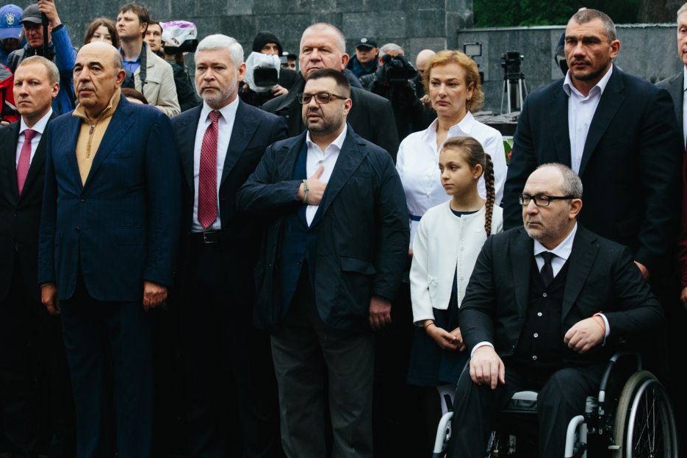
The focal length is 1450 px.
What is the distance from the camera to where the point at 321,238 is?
695cm

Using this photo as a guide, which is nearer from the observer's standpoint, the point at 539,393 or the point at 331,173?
the point at 539,393

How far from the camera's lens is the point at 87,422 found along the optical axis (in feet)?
23.5

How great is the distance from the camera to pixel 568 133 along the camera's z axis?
21.6 ft

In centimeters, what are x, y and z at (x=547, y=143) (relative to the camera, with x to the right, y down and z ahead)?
(93, -39, 663)

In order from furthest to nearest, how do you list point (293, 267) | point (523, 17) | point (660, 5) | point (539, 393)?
point (523, 17) → point (660, 5) → point (293, 267) → point (539, 393)

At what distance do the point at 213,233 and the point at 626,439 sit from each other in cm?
247

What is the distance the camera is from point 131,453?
23.3 ft

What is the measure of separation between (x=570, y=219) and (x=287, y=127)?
1.99 metres

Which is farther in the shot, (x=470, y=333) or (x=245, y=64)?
(x=245, y=64)

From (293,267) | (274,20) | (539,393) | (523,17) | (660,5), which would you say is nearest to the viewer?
(539,393)

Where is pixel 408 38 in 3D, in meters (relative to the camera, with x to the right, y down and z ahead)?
(0.80, -2.34, 17.80)

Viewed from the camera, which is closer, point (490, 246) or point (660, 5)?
point (490, 246)

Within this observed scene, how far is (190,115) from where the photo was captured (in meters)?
7.45

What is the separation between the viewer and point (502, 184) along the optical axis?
7.03 m

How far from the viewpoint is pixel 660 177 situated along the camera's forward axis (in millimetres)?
6414

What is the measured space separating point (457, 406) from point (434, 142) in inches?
75.1

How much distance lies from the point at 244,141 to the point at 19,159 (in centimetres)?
123

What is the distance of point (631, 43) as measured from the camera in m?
19.1

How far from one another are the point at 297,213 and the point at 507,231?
1.12m

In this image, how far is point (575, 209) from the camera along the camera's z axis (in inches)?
242

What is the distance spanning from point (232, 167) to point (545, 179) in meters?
1.81

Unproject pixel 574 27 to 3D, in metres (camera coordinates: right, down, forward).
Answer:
(1.06, -0.92, 6.60)
